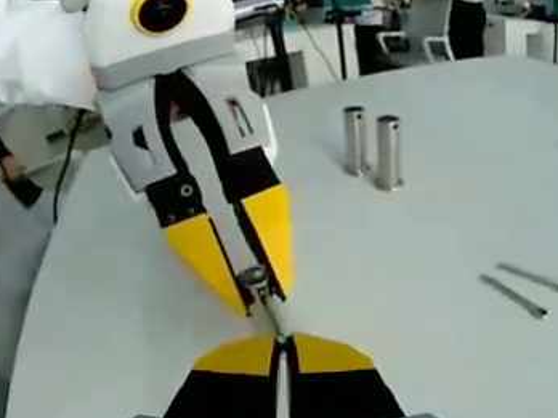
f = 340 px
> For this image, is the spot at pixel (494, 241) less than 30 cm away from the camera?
Yes.
